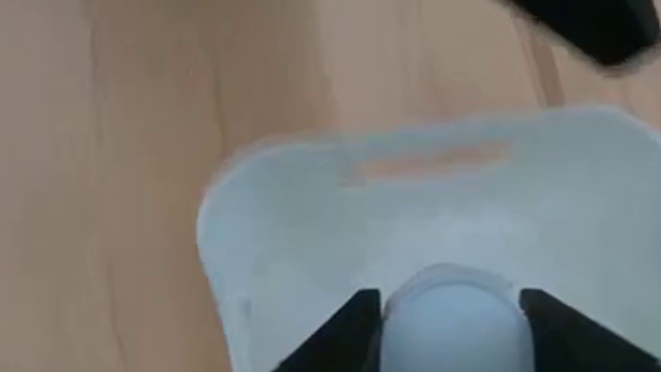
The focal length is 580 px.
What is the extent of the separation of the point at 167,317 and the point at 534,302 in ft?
0.488

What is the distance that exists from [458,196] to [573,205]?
5.0 centimetres

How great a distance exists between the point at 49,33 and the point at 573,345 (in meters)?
0.238

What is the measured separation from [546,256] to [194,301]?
0.459 feet

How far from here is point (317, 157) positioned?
0.508 ft

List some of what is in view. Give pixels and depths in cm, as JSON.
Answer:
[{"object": "pale bottle", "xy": [449, 358], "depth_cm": 8.9}]

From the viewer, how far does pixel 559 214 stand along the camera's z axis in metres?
0.237

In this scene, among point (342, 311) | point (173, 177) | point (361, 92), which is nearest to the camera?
point (342, 311)

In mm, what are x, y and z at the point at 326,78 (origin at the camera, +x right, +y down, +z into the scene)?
(-1, -46, 252)

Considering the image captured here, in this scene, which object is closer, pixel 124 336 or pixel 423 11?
pixel 124 336

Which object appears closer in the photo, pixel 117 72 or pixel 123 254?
pixel 123 254

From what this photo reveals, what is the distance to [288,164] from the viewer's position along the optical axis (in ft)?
0.502

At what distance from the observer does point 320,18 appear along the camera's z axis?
26.3 cm

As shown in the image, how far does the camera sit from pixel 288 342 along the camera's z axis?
20.9 cm

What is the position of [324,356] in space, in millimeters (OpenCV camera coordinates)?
(-1, 23, 79)

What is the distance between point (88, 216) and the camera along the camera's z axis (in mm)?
221

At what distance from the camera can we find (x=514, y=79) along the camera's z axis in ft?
0.860

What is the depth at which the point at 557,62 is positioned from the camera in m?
0.268
